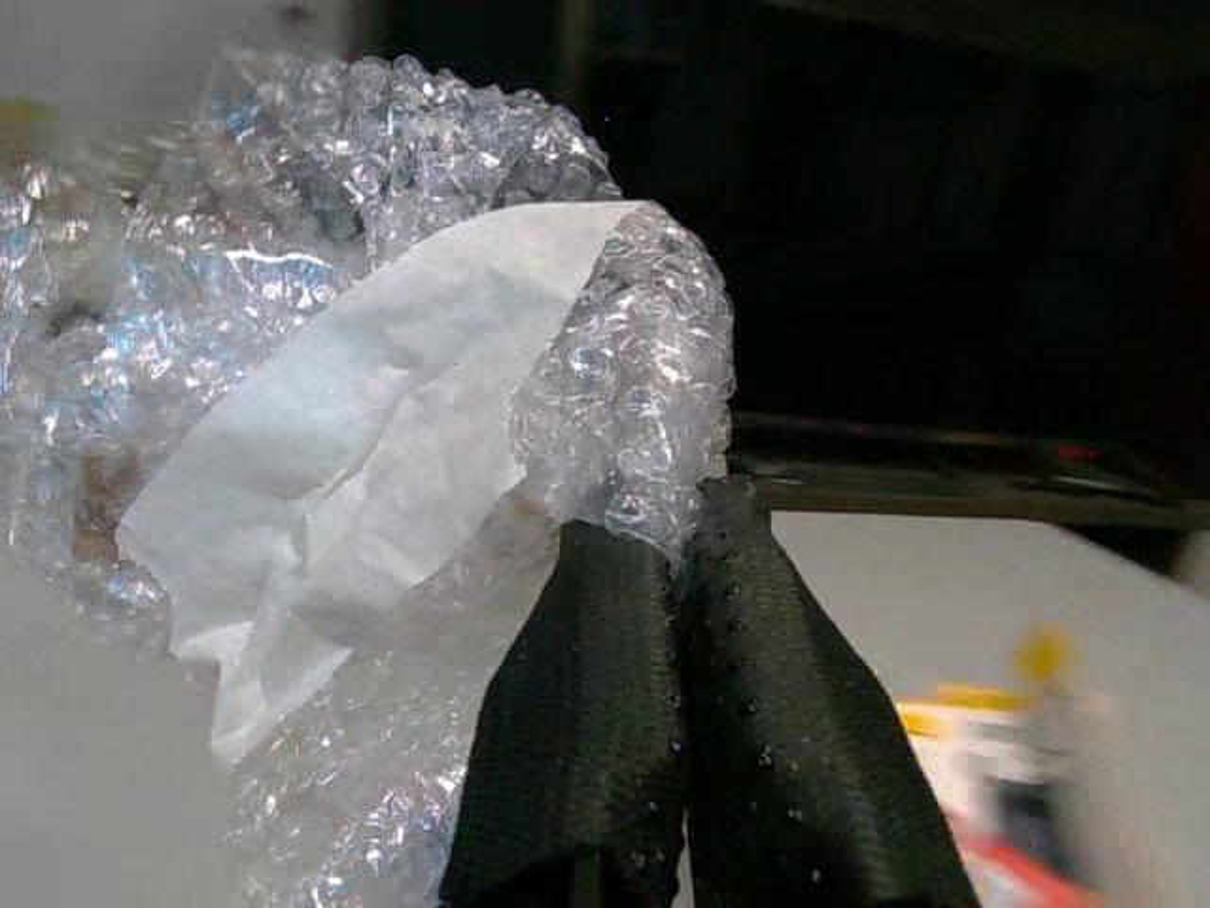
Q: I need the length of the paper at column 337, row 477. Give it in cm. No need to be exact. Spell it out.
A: Ten centimetres
